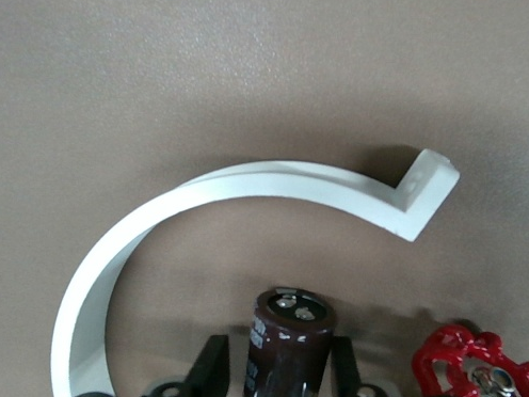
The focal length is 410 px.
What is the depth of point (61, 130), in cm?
14.9
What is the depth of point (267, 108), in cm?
14.4
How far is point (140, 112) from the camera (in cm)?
14.6
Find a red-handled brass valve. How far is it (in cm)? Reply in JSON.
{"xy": [498, 385], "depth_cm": 13.0}
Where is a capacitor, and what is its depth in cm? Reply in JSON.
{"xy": [294, 321], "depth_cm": 13.9}
